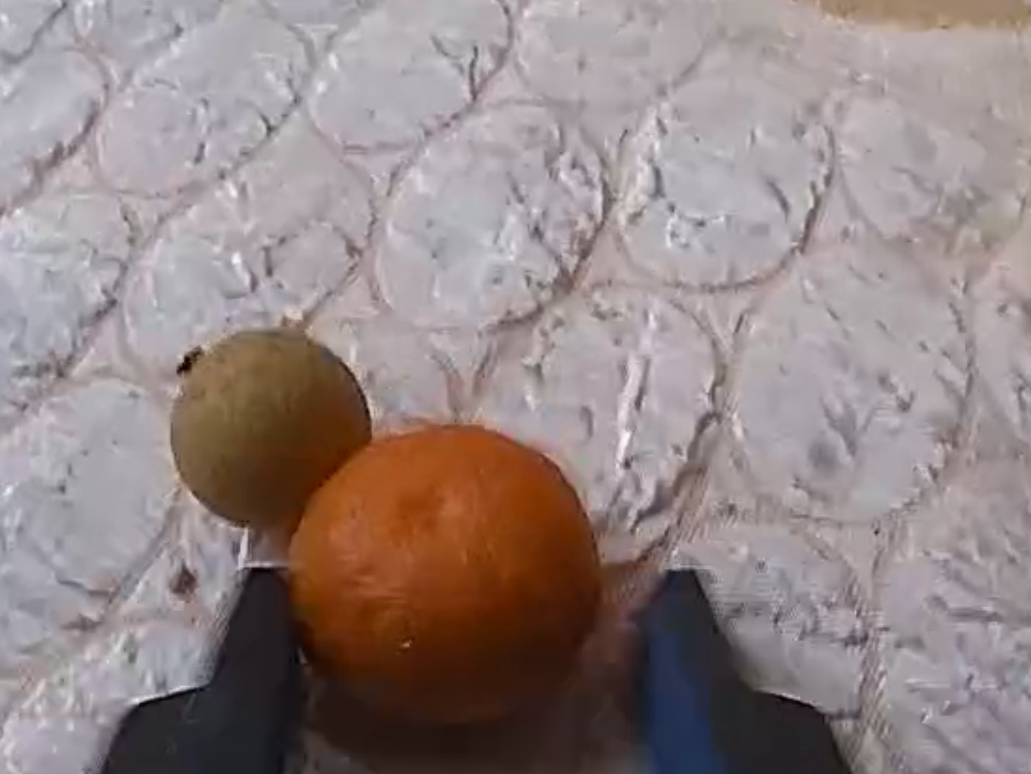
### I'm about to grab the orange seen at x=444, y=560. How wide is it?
Close to 1.2 inches.

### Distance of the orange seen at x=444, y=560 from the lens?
Maybe 4.1 inches.

